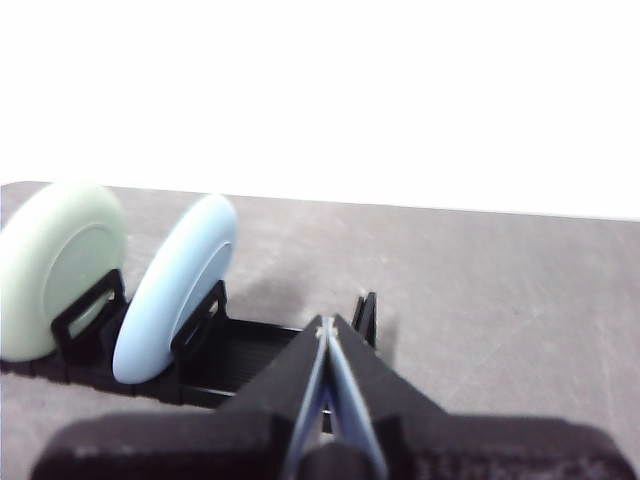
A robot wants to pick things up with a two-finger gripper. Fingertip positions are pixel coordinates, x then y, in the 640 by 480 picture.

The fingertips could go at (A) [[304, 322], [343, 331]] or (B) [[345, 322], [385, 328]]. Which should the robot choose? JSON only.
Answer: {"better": "B", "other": "misses"}

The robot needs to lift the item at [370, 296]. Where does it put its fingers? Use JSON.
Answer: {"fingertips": [[345, 329], [382, 334]]}

